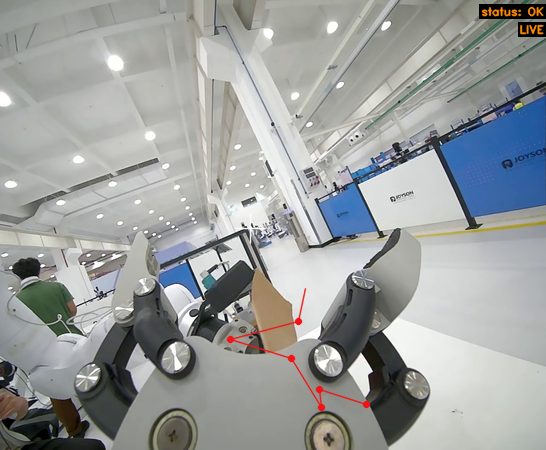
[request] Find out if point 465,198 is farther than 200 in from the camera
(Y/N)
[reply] N
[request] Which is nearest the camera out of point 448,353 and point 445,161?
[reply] That would be point 448,353.
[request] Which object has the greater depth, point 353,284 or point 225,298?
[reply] That would be point 225,298.
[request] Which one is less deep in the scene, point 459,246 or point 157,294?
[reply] Point 157,294 is the nearer one.
